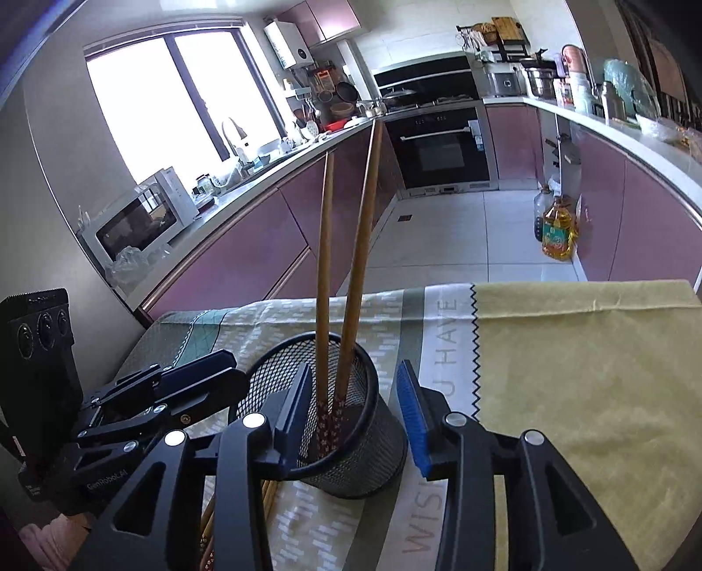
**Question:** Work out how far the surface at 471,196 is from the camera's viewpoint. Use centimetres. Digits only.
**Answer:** 197.0

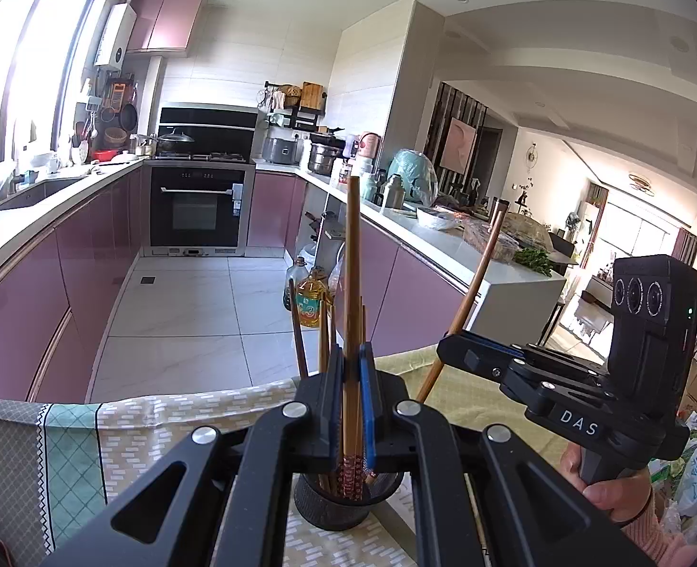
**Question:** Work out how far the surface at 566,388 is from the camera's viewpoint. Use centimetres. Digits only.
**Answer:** 10.7

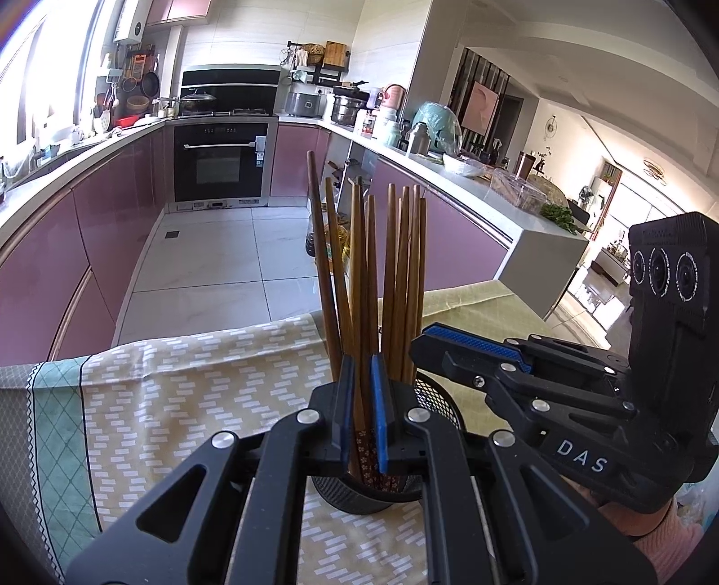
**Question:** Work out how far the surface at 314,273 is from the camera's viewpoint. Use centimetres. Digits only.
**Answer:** 165.8

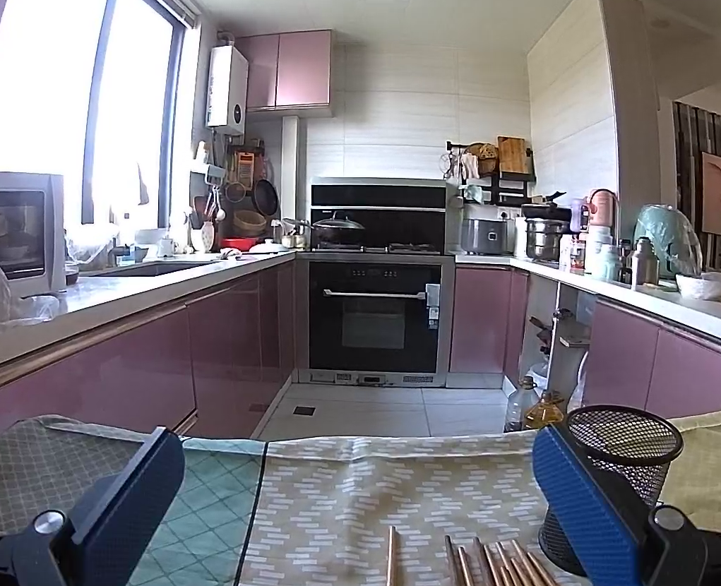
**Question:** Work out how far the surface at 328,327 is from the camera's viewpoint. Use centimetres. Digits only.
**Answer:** 253.9

